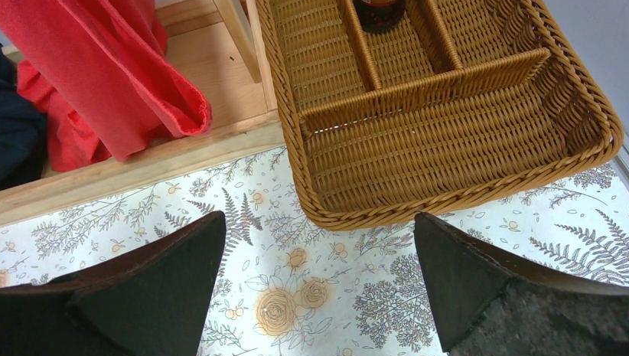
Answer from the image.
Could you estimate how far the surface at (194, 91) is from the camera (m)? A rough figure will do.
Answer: 0.25m.
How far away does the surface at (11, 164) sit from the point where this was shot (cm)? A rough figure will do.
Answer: 36cm.
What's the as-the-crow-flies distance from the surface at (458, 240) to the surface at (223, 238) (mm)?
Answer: 98mm.
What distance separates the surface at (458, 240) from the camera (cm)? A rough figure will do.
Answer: 10cm.
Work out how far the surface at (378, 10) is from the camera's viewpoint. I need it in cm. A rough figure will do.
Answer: 39cm.
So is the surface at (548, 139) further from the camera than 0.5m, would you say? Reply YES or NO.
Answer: NO.
